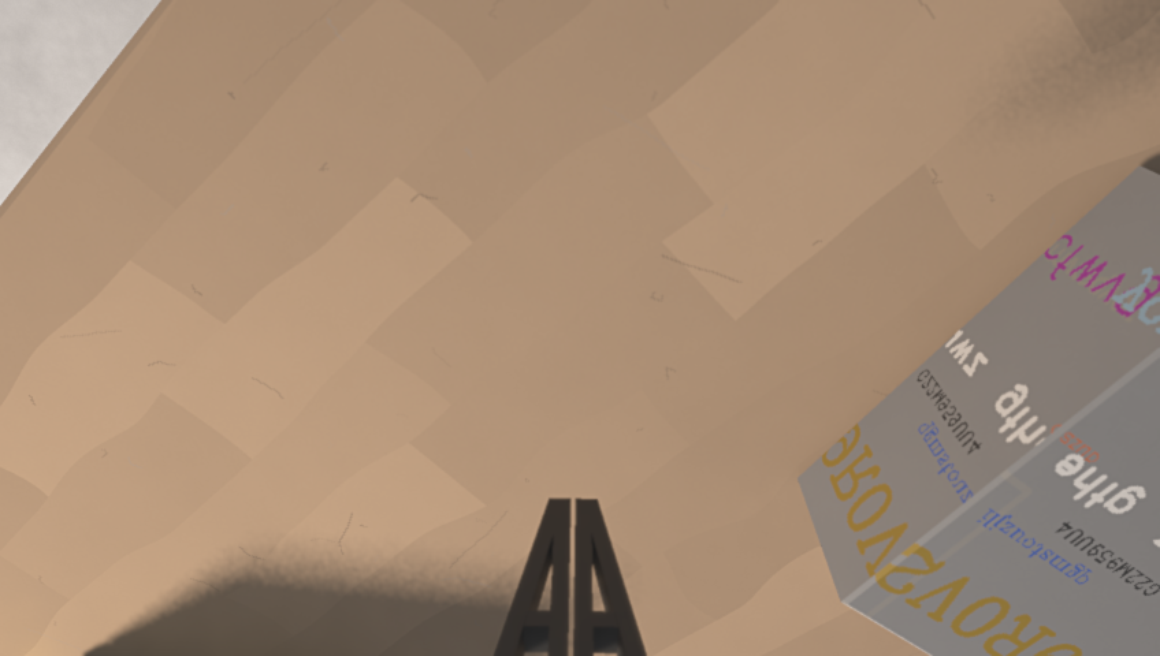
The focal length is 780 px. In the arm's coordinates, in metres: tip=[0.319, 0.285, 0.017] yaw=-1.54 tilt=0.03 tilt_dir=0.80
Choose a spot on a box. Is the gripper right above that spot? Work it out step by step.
Box: at (1018, 462)
Where the gripper would land: (579, 361)
Error right in the picture ≈ 0.077 m
Error up in the picture ≈ 0.005 m, ignoring height (the point only appears below the landing spot because of the viewpoint)
Picture right, in the arm's axes = (cos(yaw), sin(yaw)) = (cos(-1.54), sin(-1.54)) = (0.031, -1.000)
Picture up, in the arm's axes = (-sin(yaw), cos(yaw)) = (1.000, 0.031)
Move = error right × picture right + error up × picture up = 0.077 × (0.031, -1.000) + 0.005 × (1.000, 0.031) = (0.007, -0.077) m
Goal = tip + move = (0.319, 0.285) + (0.007, -0.077) = (0.326, 0.208) m
Length of the move = √(0.007² + (-0.077)²) = 0.077 m
Lined up (within 0.02 m)? 0.077 ≥ 0.02, so no
